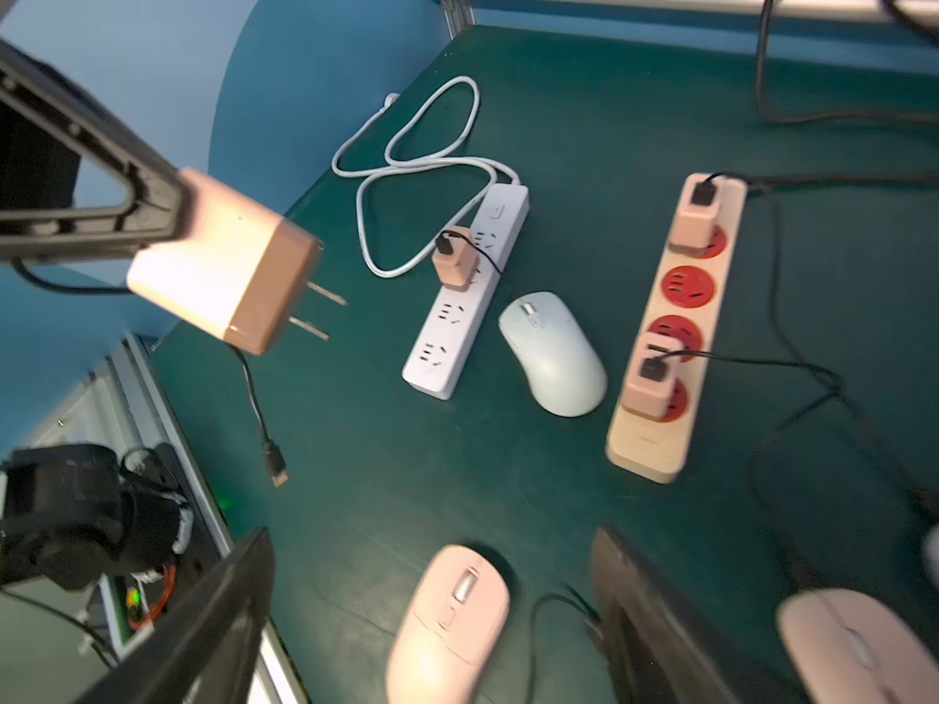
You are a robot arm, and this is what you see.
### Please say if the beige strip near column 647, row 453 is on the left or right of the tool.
right

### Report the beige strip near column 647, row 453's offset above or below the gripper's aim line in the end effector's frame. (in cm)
down 10.4 centimeters

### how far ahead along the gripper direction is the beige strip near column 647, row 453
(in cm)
15.1 centimeters

